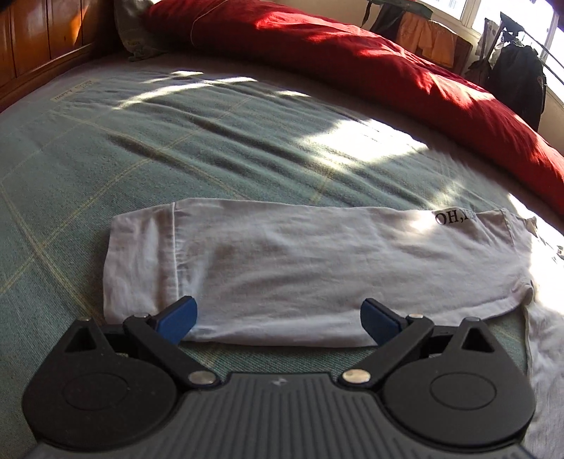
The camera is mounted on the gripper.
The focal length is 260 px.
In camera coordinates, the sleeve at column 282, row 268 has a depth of 17.9 cm.
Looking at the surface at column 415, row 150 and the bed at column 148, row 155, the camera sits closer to the bed at column 148, row 155.
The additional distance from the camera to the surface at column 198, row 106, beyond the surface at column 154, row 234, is 15.3 cm.
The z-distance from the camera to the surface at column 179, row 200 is 19.7 cm.
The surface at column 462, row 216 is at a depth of 26.8 cm.
